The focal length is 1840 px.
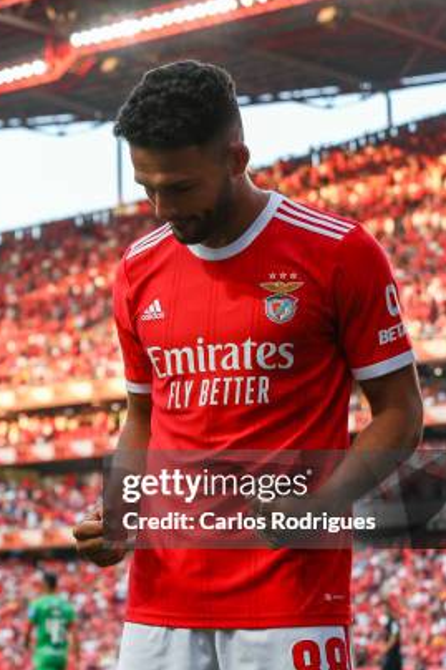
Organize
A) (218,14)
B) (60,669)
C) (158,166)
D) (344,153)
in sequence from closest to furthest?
(158,166)
(60,669)
(218,14)
(344,153)

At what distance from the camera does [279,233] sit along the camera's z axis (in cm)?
430

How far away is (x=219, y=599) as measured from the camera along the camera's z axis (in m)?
4.20

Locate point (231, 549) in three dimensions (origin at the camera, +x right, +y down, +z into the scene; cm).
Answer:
(2, 49, 418)

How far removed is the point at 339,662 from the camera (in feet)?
13.8

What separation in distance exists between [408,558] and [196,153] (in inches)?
1267

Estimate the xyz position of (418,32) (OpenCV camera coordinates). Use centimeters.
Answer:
(425, -658, 4009)

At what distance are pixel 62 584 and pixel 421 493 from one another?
133 ft

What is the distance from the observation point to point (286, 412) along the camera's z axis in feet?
13.8

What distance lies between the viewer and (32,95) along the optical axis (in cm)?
4660

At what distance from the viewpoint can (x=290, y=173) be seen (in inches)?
1814

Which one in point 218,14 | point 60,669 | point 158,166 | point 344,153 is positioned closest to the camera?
point 158,166

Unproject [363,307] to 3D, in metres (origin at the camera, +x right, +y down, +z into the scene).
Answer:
(0.32, -0.06, 4.20)

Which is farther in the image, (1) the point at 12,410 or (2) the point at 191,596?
(1) the point at 12,410

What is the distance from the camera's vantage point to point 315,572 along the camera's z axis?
4175mm

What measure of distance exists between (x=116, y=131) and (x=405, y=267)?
37.4m

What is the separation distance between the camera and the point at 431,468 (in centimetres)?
376

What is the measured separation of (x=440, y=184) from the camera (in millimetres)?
41991

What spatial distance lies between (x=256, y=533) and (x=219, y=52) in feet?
127

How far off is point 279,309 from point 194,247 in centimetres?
28

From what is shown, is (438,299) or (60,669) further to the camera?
(438,299)

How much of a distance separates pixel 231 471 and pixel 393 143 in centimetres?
4034

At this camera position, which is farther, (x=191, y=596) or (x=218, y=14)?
(x=218, y=14)
